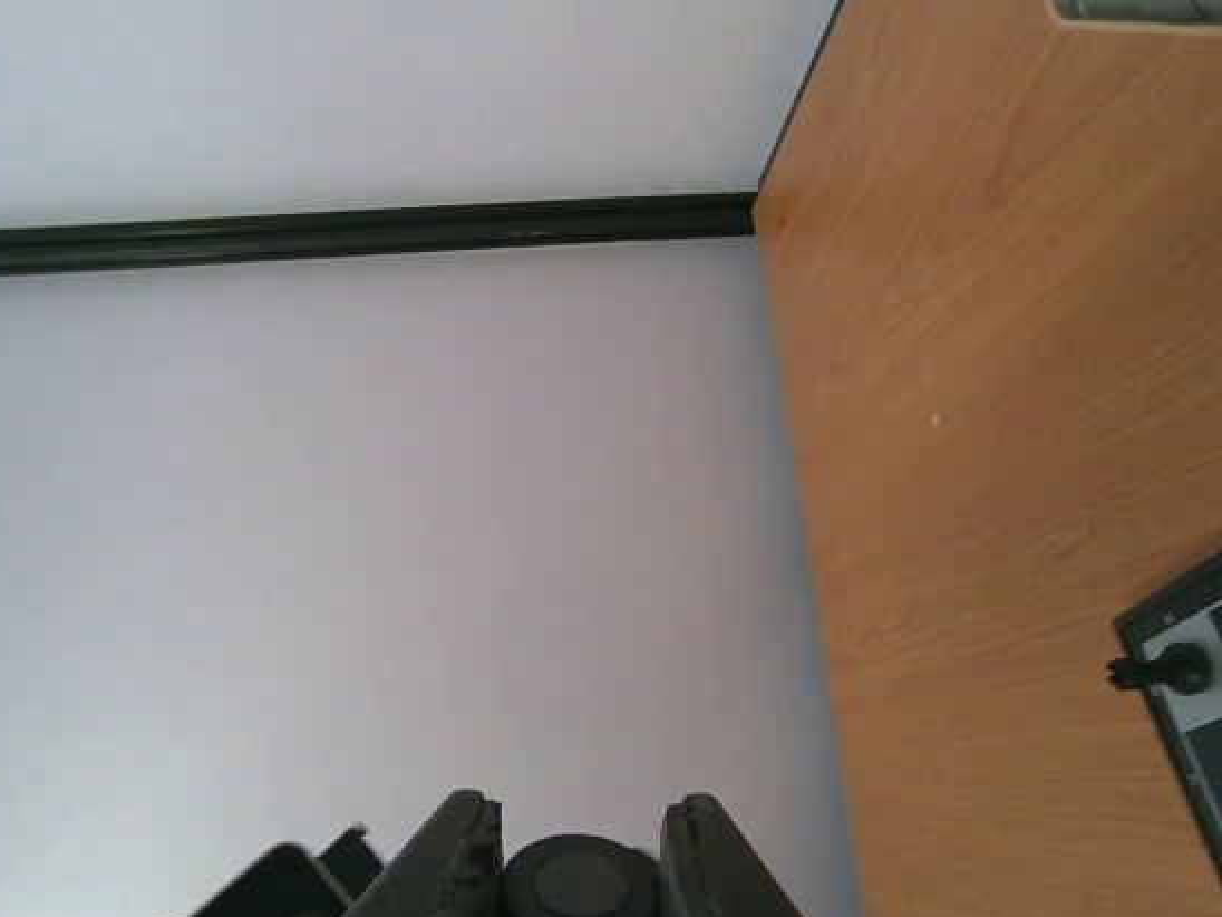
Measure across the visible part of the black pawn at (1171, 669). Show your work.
Physical span ~ 3.2 cm
Opposite edges: (1109, 669), (1211, 669)
Span in the image = 1211 - 1109 = 102 px
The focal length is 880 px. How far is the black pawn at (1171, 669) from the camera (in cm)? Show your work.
Depth = focal length * physical span / span in the image = 880 * 3.2 / 102 = 27.6 cm
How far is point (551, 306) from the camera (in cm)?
79.1
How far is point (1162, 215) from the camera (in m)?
0.309
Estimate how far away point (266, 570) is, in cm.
71.3
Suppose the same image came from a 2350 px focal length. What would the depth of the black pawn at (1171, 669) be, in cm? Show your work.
Depth = focal length * physical span / span in the image = 2350 * 3.2 / 102 = 73.7 cm
